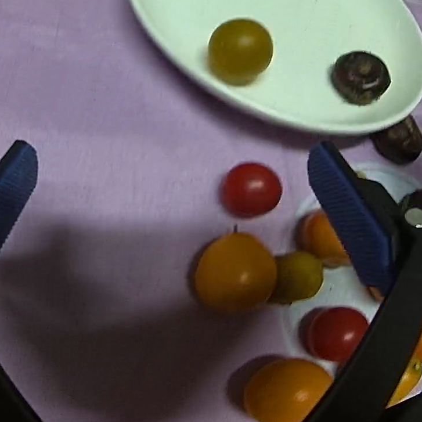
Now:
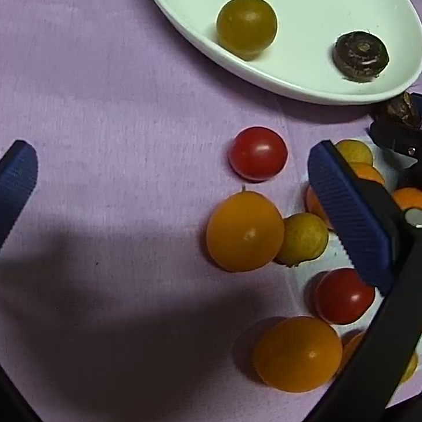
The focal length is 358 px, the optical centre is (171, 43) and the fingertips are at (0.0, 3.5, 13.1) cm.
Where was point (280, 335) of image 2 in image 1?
[271, 376]
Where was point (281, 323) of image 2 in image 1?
[273, 363]
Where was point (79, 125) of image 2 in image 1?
[63, 159]
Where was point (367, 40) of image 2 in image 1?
[368, 61]
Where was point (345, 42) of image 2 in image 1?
[344, 63]
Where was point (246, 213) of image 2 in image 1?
[236, 259]
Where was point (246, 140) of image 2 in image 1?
[238, 177]
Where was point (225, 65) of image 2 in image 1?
[216, 94]
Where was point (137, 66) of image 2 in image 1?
[124, 94]
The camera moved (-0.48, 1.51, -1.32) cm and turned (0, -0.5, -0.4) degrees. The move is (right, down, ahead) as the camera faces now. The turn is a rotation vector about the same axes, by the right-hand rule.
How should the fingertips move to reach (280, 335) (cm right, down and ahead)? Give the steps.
Match in image 1: (271, 376)
Lens distortion: too large to triangulate
Depth: about 10.4 cm
Right of the camera: about 4.5 cm
Down from the camera: about 11.8 cm
From the fingertips = (right, down, depth) - fingertips = (4.5, 11.8, 10.4) - (0.0, 3.5, 13.1) = (4.5, 8.3, -2.7) cm
Would the fingertips close on that exact spot? no
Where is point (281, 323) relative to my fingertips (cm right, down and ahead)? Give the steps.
Match in image 1: (273, 363)
Lens distortion: too large to triangulate
Depth: about 11.2 cm
Right of the camera: about 4.7 cm
Down from the camera: about 11.9 cm
From the fingertips = (right, down, depth) - fingertips = (4.7, 11.9, 11.2) - (0.0, 3.5, 13.1) = (4.7, 8.4, -1.9) cm
Would the fingertips close on that exact spot? no
